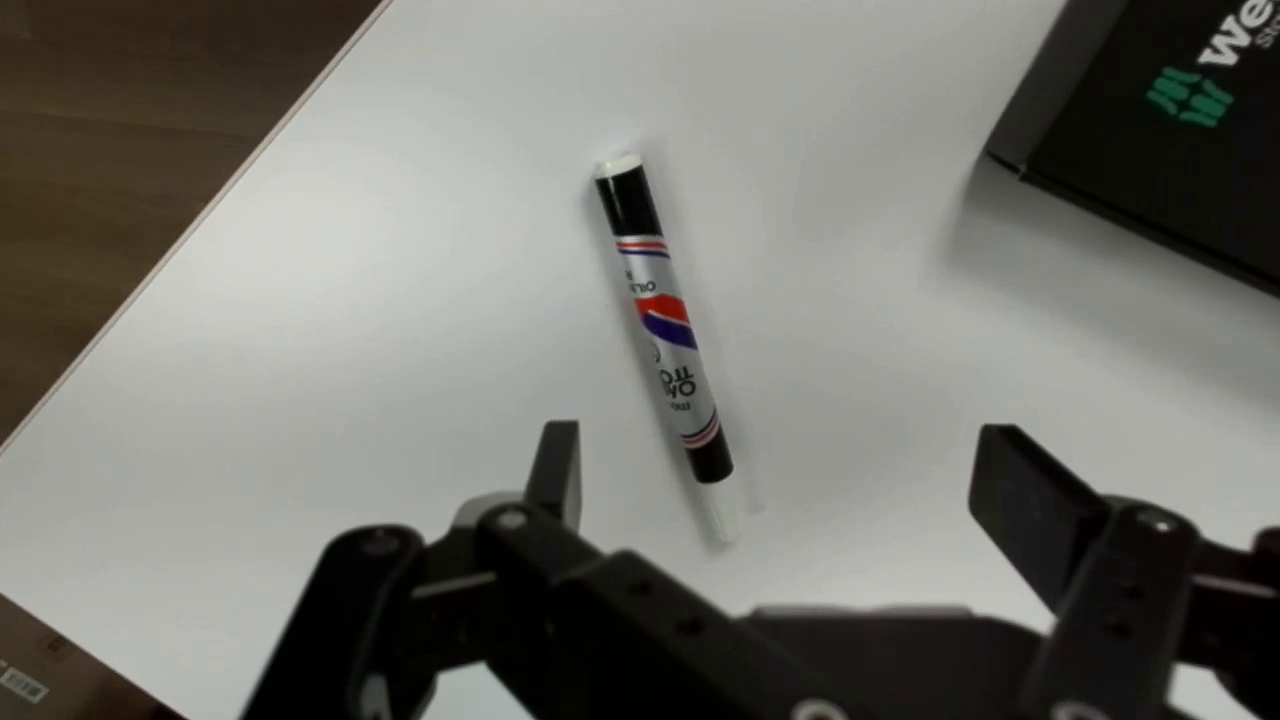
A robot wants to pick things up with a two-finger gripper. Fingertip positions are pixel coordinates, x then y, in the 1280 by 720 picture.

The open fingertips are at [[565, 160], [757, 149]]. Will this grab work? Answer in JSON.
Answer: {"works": false, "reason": "off_balance"}

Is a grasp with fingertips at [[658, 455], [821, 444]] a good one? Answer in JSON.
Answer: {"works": false, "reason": "off_balance"}

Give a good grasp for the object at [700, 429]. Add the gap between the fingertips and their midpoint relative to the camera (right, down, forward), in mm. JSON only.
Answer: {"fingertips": [[618, 340], [722, 313]], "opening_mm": 37, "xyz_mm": [9, -13, 254]}

